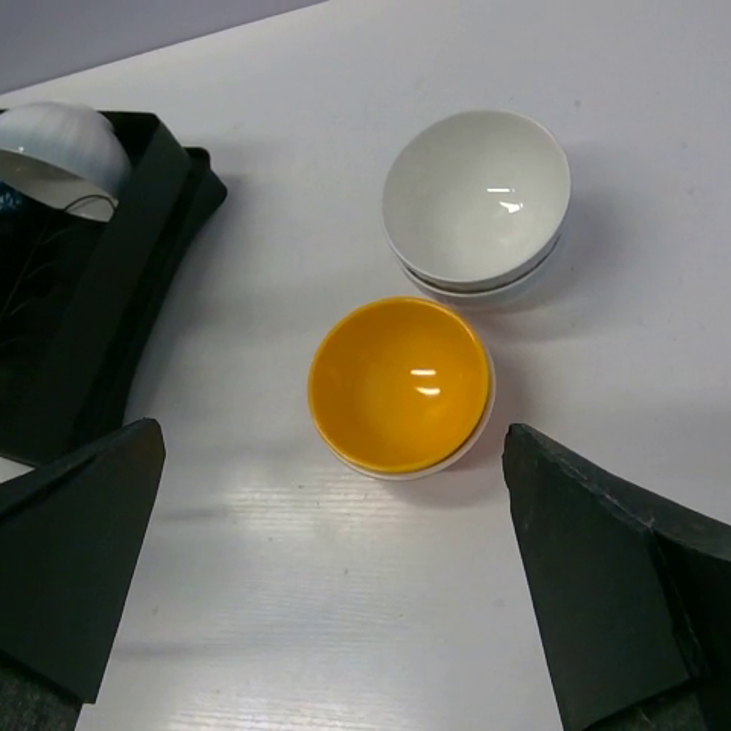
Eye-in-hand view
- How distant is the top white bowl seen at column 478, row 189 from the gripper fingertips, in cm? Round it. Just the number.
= 32
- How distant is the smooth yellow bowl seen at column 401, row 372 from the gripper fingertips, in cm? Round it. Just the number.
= 26
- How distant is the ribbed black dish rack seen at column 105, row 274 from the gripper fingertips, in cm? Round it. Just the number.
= 35
